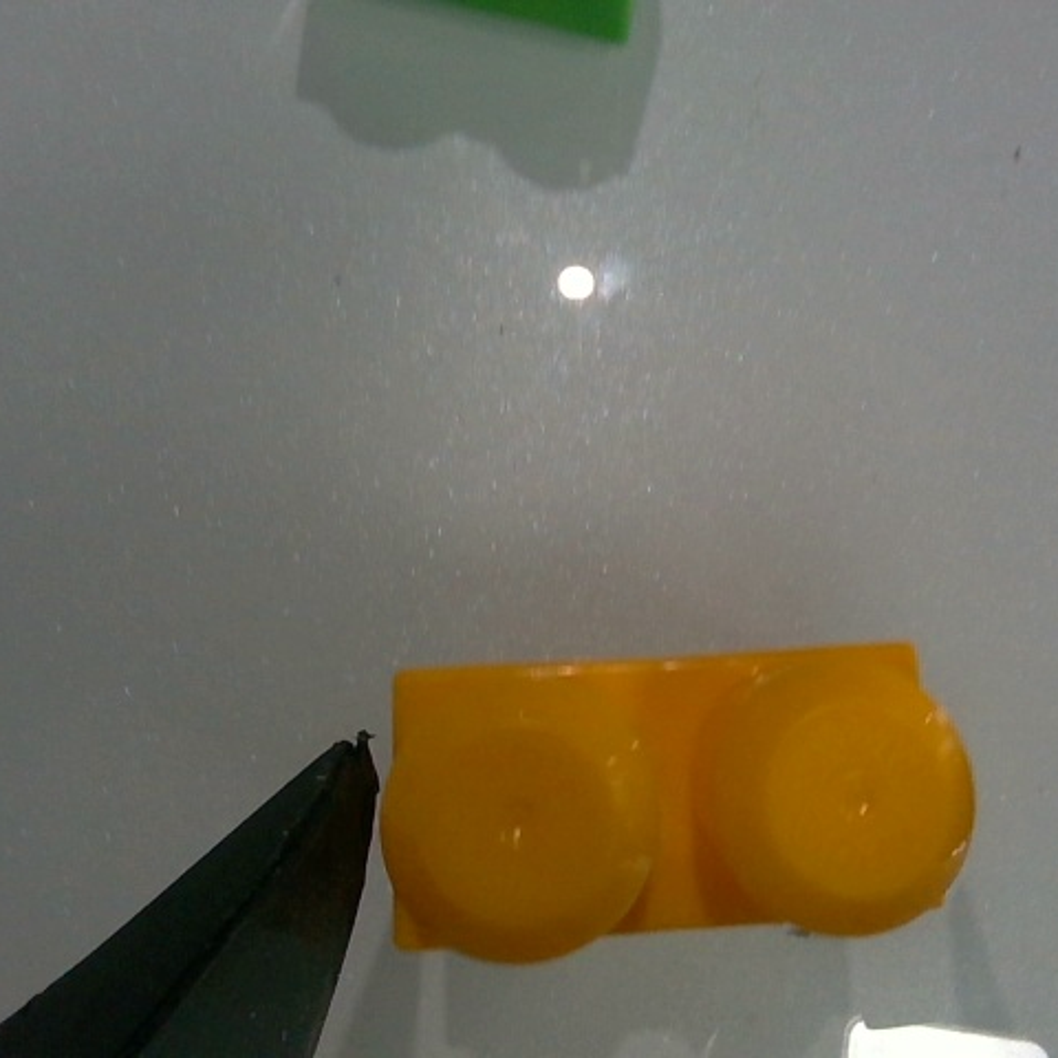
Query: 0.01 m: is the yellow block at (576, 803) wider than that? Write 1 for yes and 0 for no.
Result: 1
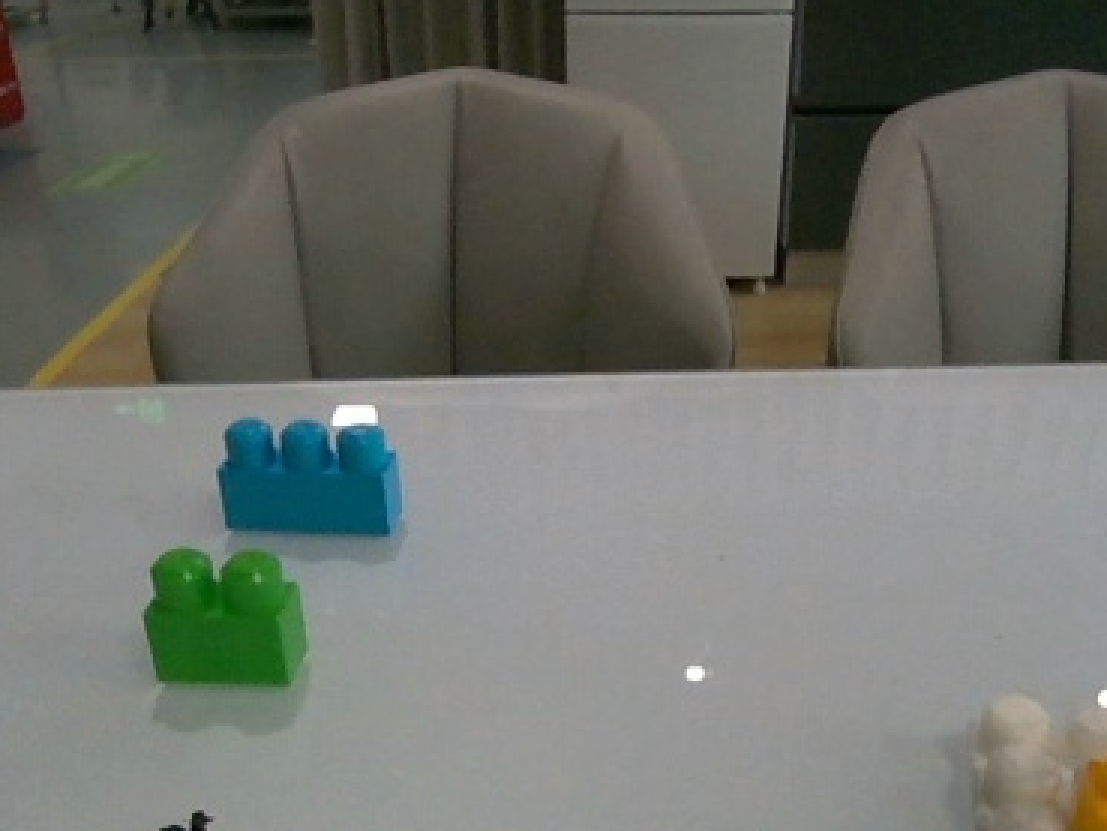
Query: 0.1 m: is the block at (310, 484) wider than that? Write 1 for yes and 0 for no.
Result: 0
